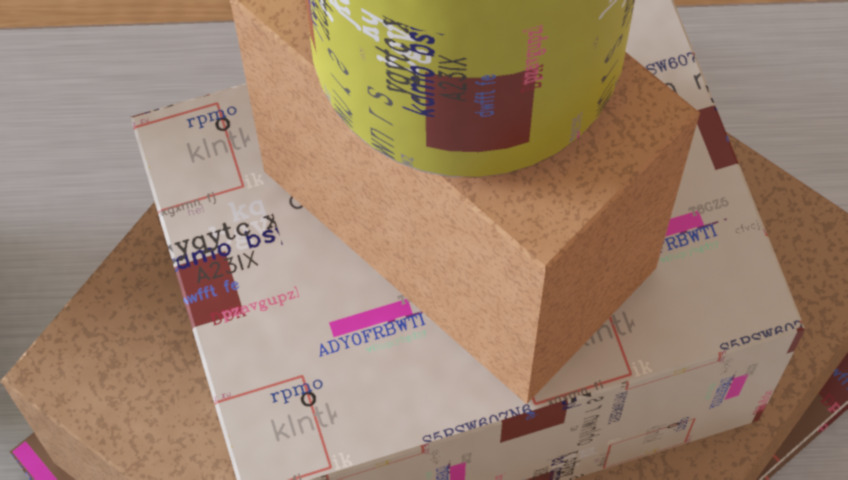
| depth of the spot at pixel (78,425) | 616 millimeters |
| the spot at pixel (149,271) to the spot at pixel (645,300) depth separation | 94 millimeters |
| distance camera to the spot at pixel (844,355) | 714 millimeters |
| the spot at pixel (321,393) distance from viewpoint | 531 millimeters |
| the spot at pixel (46,331) distance from viewpoint | 626 millimeters |
